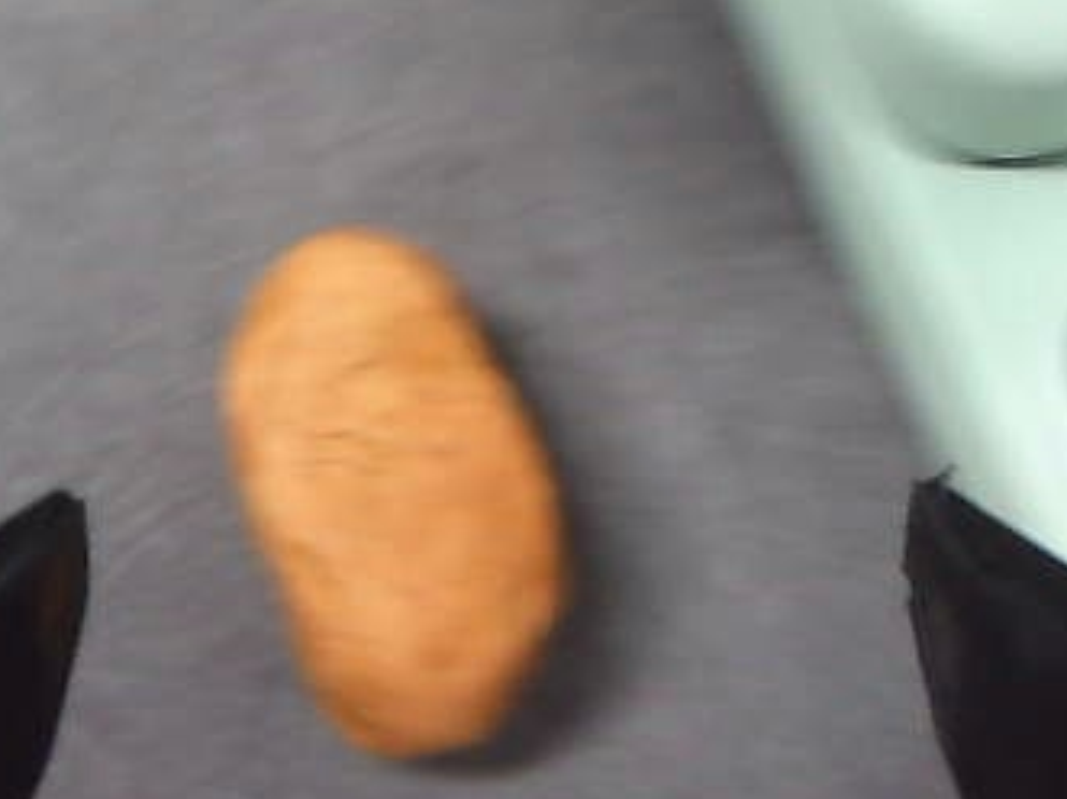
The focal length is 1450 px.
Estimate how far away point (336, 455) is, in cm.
24.7
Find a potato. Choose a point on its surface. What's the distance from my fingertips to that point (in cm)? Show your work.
Where the fingertips would meet: at (508, 536), depth ≈ 12.3 cm
Potato: at (394, 488), depth ≈ 24.4 cm
Forward = object depth − fingertip depth = 24.4 − 12.3 = 12.1 cm
Right of the fingertips ≈ -1.8 cm
Down from the fingertips ≈ 2.1 cm
Distance = √(forward² + right² + down²) = √(12.1² + (-1.8)² + 2.1²) = 12.4 cm
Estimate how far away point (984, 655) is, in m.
0.10
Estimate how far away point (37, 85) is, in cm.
31.8
